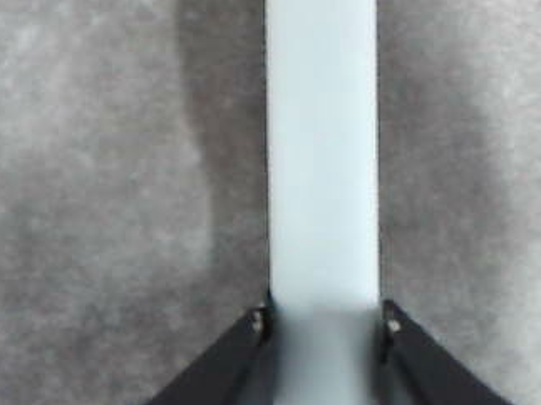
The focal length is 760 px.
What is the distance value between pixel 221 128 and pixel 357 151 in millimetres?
32

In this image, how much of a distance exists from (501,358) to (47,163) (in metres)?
0.090

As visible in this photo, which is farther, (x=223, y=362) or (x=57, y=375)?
(x=57, y=375)

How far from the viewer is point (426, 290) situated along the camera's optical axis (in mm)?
141

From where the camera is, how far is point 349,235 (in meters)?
0.118

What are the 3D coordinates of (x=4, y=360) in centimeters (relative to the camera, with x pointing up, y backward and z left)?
(-2.7, -13.6, 4.5)

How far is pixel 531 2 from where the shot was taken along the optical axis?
5.71 inches

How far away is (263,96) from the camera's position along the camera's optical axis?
0.140 meters

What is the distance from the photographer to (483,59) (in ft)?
0.472

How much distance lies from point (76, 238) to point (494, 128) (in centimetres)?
8.0

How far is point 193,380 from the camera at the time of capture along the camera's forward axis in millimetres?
102

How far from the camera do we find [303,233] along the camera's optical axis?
0.118 meters

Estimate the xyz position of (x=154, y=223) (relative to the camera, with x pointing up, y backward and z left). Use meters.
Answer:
(-0.004, -0.138, 0.021)

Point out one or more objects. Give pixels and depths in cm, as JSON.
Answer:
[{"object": "grey handle", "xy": [322, 72], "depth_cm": 11.6}]

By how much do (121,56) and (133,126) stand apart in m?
0.013

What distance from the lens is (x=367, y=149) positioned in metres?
0.118

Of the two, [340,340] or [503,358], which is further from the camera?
[503,358]
